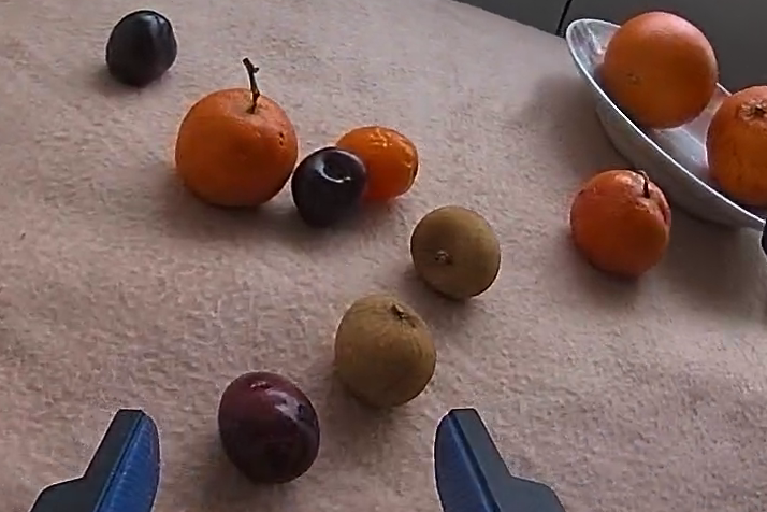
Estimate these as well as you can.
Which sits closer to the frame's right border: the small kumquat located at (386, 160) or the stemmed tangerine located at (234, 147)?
the small kumquat
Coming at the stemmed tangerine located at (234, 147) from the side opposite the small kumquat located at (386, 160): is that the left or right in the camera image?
left
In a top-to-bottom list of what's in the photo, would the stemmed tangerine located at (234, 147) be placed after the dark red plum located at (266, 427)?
no
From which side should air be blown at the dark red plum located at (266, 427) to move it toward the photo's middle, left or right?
left
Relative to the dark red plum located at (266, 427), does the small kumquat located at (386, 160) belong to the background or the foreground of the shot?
the background
